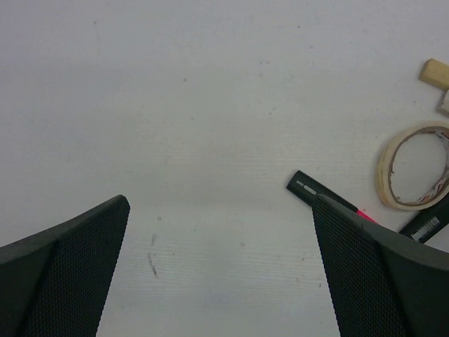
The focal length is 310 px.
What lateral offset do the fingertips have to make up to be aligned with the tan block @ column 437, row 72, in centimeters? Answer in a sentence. Taken left-right from the claw, the tan block @ column 437, row 72 is located 23.2 cm to the right.
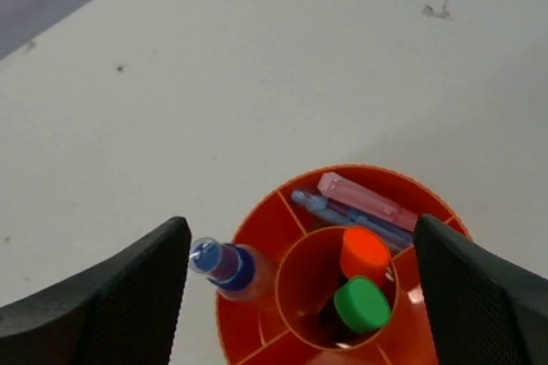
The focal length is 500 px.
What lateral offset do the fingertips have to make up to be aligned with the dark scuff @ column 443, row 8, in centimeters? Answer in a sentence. Taken left-right from the claw, the dark scuff @ column 443, row 8 is located 12.1 cm to the right.
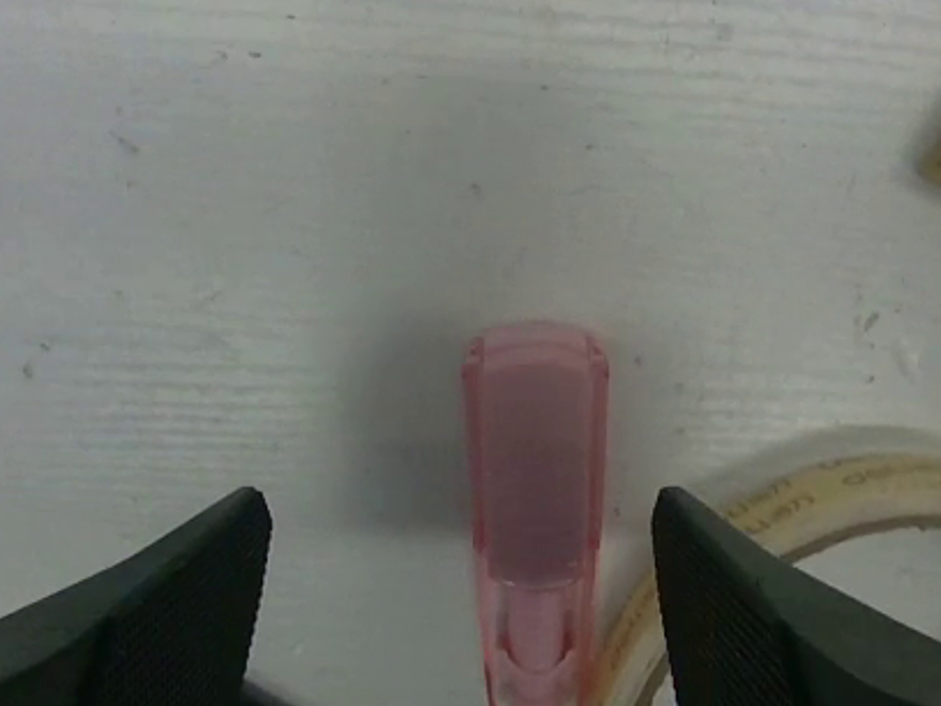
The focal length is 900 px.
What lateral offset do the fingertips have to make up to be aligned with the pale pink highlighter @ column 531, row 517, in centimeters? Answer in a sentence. Taken left-right from the claw, the pale pink highlighter @ column 531, row 517 is located 1.4 cm to the right.
